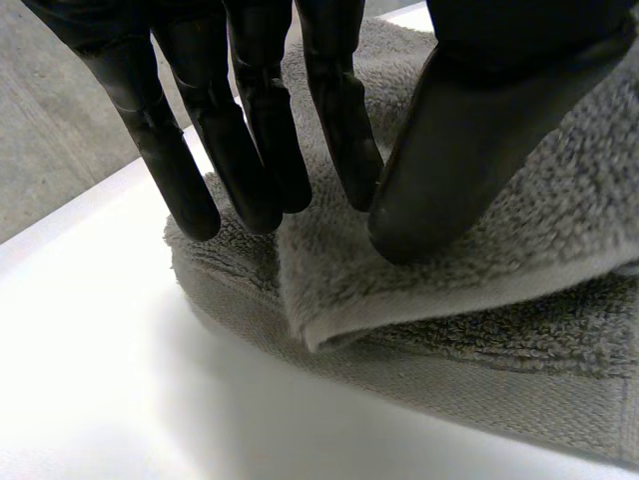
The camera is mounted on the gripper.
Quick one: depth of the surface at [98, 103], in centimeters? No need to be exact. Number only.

55

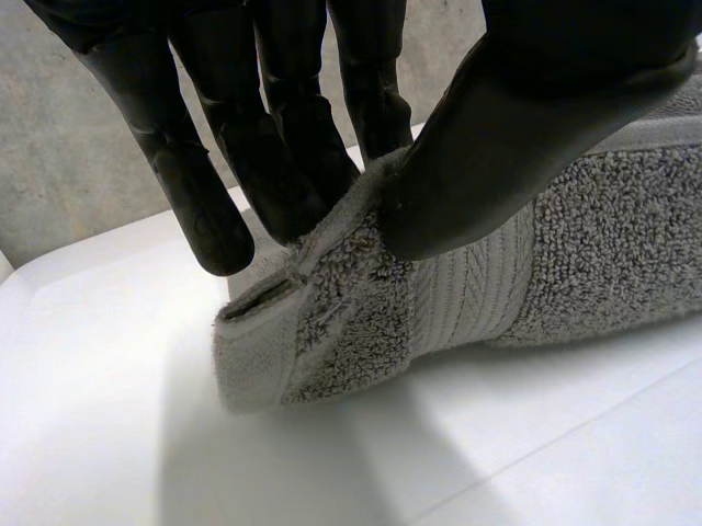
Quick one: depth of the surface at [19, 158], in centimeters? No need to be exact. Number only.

51

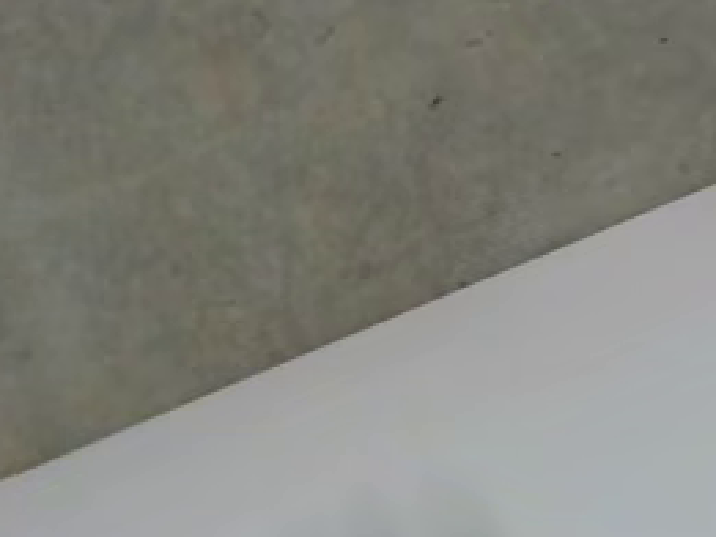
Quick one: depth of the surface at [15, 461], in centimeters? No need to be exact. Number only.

59

